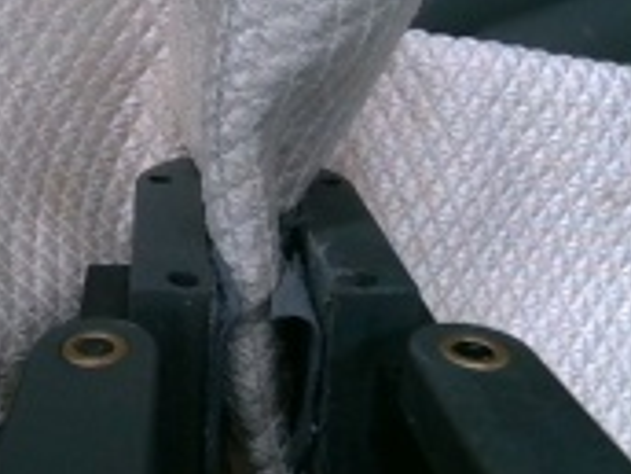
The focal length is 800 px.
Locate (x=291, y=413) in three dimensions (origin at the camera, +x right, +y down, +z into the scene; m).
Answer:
(-0.003, 0.020, 0.094)

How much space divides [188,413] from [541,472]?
3.5cm

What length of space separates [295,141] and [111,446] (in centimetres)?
4.8

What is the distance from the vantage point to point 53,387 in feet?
0.215

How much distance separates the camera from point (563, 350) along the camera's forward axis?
176 millimetres

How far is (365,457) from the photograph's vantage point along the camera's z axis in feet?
0.280

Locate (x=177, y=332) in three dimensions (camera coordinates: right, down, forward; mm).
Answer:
(-14, 10, 81)

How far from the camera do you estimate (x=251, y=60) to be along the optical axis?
0.089 meters

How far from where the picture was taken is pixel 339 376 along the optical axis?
0.273 ft

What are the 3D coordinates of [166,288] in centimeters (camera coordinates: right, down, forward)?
(-1.5, 0.5, 8.0)

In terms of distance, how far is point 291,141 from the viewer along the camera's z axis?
9.7cm

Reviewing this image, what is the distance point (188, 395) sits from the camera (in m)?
0.082

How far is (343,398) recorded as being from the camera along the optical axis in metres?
0.084

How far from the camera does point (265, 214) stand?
9.4cm
